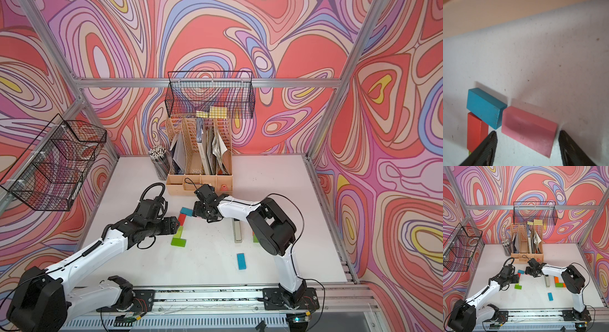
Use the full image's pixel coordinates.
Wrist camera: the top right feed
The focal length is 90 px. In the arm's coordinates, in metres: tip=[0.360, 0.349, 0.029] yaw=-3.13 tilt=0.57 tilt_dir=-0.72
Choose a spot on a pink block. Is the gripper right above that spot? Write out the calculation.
Pink block: at (528, 129)
Going straight down, the gripper lands at: (531, 134)
Gap right in the picture ~ -0.003 m
Gap up in the picture ~ 0.004 m
Picture right, in the arm's axes = (cos(yaw), sin(yaw)) = (cos(-3.13), sin(-3.13)) = (-1.000, -0.012)
Picture up, in the arm's axes = (-sin(yaw), cos(yaw)) = (0.012, -1.000)
Move = gap right * picture right + gap up * picture up = -0.003 * (-1.000, -0.012) + 0.004 * (0.012, -1.000) = (0.003, -0.004) m
Target = tip + move = (0.360, 0.349) + (0.003, -0.004) = (0.363, 0.345) m
Distance to move = sqrt(0.003**2 + (-0.004)**2) = 0.005 m
Lined up (within 0.02 m)? 0.005 < 0.02, so yes
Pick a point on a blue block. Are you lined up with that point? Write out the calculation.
Blue block: at (483, 106)
Going straight down, the gripper lands at: (531, 134)
Gap right in the picture ~ -0.070 m
Gap up in the picture ~ 0.017 m
Picture right, in the arm's axes = (cos(yaw), sin(yaw)) = (cos(-3.13), sin(-3.13)) = (-1.000, -0.012)
Picture up, in the arm's axes = (-sin(yaw), cos(yaw)) = (0.012, -1.000)
Move = gap right * picture right + gap up * picture up = -0.070 * (-1.000, -0.012) + 0.017 * (0.012, -1.000) = (0.070, -0.016) m
Target = tip + move = (0.360, 0.349) + (0.070, -0.016) = (0.430, 0.333) m
Distance to move = sqrt(0.070**2 + (-0.016)**2) = 0.072 m
Lined up (within 0.02 m)? 0.072 >= 0.02, so no
